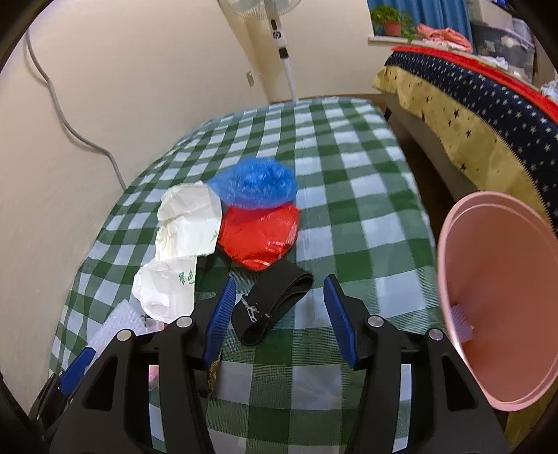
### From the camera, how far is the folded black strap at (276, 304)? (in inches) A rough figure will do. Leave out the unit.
5

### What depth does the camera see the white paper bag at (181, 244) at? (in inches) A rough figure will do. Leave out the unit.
8

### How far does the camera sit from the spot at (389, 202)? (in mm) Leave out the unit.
177

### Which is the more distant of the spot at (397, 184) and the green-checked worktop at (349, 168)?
green-checked worktop at (349, 168)

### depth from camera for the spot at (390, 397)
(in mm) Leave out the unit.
40

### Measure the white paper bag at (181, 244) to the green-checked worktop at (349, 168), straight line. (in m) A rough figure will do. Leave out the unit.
0.20

